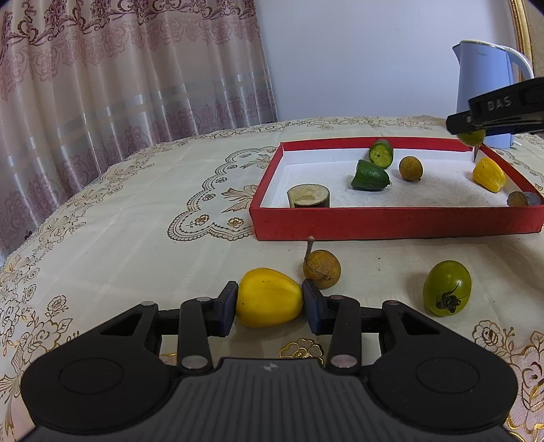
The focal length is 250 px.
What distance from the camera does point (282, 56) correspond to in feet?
3.671

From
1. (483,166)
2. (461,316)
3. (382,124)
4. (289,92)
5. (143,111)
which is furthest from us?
(289,92)

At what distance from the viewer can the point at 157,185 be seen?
1.300 ft

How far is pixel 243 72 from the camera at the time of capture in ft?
3.718

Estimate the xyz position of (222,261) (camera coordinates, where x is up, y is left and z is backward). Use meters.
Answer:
(-0.030, 0.040, -0.212)

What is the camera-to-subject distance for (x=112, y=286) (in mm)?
201

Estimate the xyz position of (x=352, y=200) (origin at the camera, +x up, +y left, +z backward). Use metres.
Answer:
(0.026, -0.086, -0.256)

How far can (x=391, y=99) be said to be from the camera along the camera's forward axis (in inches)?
39.98

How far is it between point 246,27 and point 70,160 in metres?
1.069

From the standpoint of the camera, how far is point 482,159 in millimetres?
234

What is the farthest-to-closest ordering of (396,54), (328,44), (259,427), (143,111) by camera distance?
(328,44) → (396,54) → (143,111) → (259,427)

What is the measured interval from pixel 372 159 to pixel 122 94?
34.31 inches

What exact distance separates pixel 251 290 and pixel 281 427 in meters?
0.097

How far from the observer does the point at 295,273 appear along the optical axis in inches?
7.39

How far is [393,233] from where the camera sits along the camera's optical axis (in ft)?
0.630

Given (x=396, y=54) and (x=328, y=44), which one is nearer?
(x=396, y=54)

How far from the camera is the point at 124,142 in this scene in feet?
2.621

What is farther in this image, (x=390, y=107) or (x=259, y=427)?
(x=390, y=107)

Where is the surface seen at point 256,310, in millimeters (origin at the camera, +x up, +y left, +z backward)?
(-44, 7, -129)

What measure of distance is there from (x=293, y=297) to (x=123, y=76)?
37.58 inches

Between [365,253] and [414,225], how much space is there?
0.158 ft

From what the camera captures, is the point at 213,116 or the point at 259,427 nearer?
the point at 259,427

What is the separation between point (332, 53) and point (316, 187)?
1.156m
